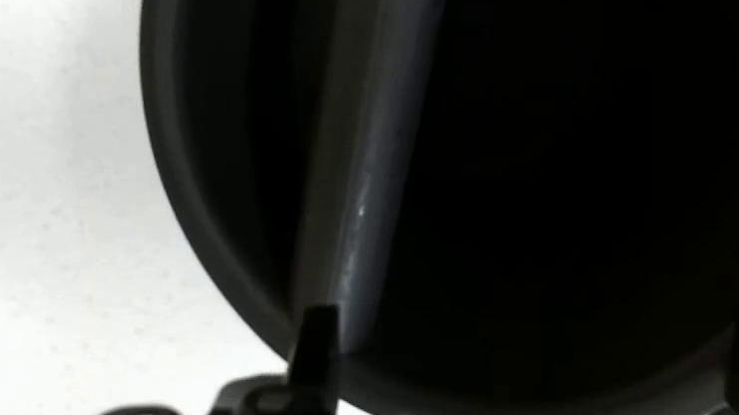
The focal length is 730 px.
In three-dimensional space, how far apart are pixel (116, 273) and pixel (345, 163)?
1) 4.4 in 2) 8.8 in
2

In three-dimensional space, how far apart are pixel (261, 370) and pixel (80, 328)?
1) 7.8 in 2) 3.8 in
2

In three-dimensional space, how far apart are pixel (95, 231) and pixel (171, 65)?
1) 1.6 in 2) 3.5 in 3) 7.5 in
3

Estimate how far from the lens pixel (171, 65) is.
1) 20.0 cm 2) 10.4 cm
1

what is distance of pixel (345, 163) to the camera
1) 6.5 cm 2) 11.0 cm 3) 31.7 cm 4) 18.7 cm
4

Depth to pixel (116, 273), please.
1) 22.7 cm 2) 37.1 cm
2

